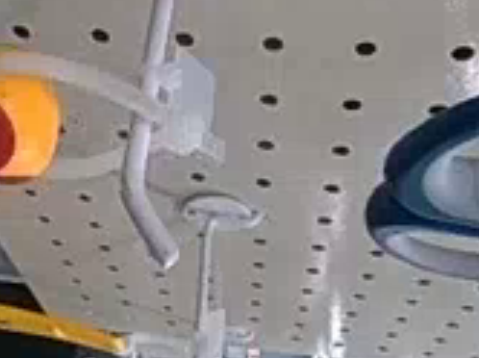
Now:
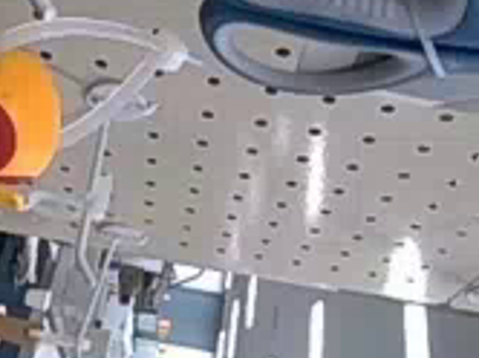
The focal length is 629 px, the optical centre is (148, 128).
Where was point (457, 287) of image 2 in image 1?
out of view
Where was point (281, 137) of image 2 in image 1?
hidden
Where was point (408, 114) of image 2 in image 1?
out of view
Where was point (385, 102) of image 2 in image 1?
out of view
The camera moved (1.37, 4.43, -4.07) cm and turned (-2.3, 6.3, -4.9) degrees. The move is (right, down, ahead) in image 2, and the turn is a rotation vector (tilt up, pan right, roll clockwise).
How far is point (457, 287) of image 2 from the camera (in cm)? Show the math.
In image 1: out of view, so can't triangulate
Estimated depth ≈ 46.9 cm
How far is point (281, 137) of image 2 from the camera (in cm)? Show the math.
In image 1: hidden, so can't triangulate
Estimated depth ≈ 34.4 cm
